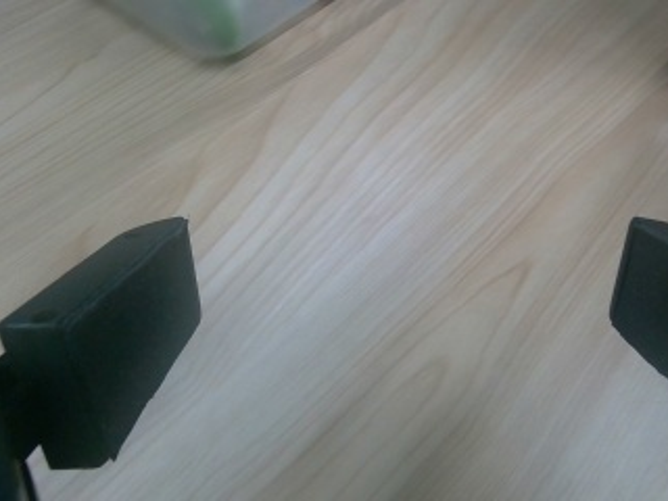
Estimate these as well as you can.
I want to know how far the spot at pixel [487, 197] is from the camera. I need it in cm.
17 cm.
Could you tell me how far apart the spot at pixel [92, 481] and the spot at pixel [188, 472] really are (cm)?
3 cm.
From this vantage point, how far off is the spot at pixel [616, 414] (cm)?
13 cm.
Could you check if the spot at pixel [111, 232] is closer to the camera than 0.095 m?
No.
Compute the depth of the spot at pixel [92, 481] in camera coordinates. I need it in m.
0.13 m.
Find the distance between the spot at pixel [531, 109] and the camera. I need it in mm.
200 mm.
